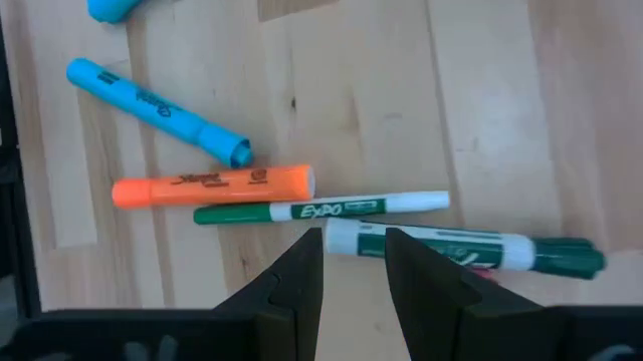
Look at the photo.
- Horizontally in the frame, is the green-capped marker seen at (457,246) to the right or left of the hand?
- right
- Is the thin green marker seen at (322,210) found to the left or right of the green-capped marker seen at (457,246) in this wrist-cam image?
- left
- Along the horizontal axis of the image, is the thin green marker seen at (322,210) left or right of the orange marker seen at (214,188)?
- right
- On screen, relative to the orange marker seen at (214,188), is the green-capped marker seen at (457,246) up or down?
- down
